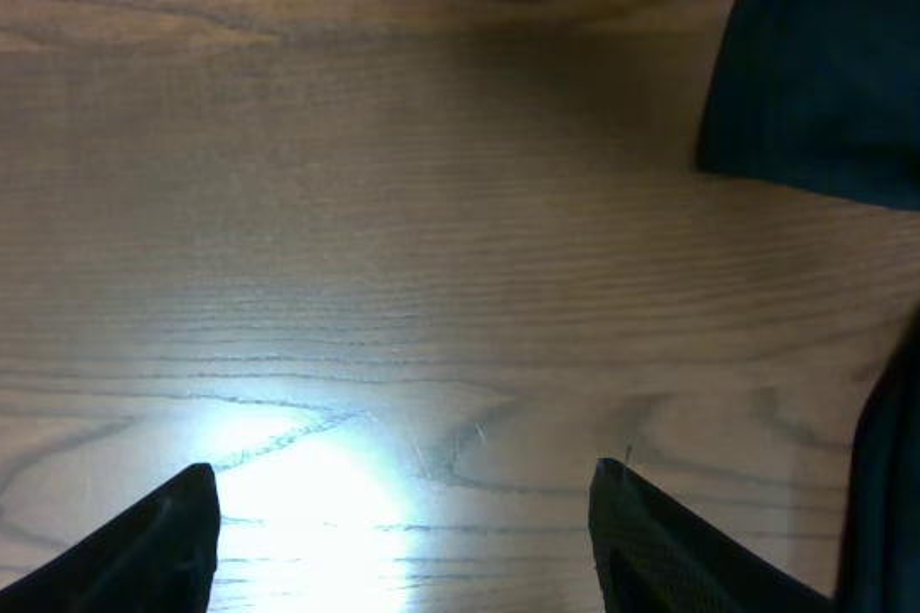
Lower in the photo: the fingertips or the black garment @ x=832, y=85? The fingertips
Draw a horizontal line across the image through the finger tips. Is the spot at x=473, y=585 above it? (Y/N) N
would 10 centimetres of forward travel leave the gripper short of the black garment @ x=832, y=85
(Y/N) Y
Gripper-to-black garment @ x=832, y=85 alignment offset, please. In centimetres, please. Right 20.2 centimetres and up 5.8 centimetres
